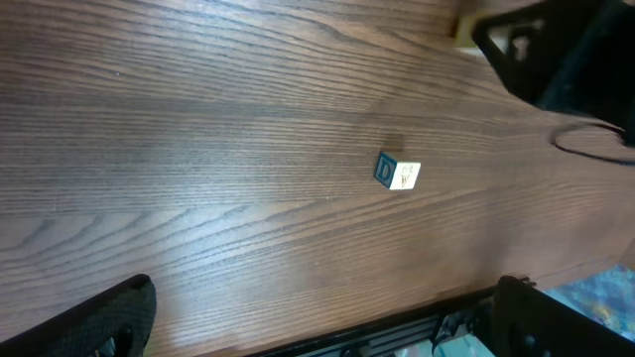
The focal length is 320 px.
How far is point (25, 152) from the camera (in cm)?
20.4
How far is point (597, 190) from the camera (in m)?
0.586
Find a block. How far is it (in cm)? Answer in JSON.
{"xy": [395, 170], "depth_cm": 30.6}
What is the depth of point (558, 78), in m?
0.195
